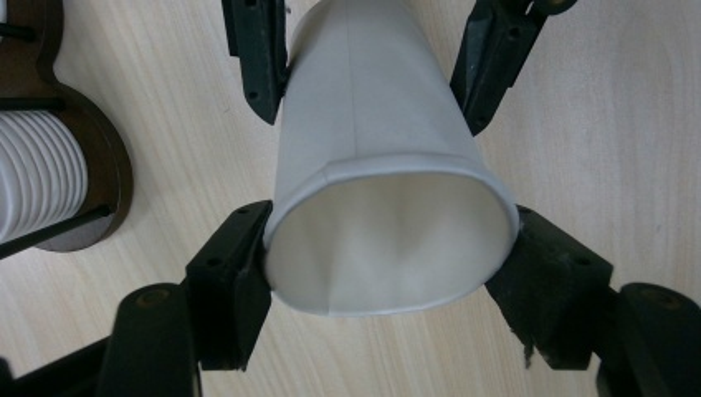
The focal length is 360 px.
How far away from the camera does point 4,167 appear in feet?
0.546

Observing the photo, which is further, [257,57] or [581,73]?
[581,73]

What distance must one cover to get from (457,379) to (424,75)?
215 mm

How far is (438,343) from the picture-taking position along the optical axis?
0.735 ft

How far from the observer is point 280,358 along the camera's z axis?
0.796 ft

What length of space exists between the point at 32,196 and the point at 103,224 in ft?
0.143

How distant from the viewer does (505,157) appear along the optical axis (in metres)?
0.189

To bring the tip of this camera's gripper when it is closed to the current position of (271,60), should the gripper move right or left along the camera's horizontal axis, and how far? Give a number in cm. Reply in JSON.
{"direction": "left", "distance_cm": 2.9}

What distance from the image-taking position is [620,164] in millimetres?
183

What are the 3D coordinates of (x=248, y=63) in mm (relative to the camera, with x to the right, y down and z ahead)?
(-25, -33, 87)

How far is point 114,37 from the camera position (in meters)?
0.199

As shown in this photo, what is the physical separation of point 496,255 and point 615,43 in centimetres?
15.6

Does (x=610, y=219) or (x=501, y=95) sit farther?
(x=610, y=219)

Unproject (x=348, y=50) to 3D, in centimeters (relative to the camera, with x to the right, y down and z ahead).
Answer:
(-0.1, -3.3, 8.0)

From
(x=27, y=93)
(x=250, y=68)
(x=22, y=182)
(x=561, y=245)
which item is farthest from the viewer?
(x=27, y=93)

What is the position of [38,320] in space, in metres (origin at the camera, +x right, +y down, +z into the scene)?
(-0.231, 0.090, 0.263)

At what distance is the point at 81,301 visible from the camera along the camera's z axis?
253 mm

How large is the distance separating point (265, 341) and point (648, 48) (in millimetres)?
269

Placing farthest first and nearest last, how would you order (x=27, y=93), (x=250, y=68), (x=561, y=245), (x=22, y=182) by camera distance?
(x=27, y=93), (x=22, y=182), (x=250, y=68), (x=561, y=245)

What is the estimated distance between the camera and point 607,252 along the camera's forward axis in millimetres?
195

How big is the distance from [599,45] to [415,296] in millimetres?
163

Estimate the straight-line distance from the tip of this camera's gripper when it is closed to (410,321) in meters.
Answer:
0.132

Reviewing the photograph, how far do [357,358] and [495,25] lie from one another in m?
0.208

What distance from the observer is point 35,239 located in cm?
17.1

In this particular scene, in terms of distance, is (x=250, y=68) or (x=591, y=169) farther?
(x=591, y=169)

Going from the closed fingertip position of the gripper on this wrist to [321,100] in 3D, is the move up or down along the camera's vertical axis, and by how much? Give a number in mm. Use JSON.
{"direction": "up", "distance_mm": 27}

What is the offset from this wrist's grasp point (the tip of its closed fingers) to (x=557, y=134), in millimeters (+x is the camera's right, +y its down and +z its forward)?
(97, -40, 69)
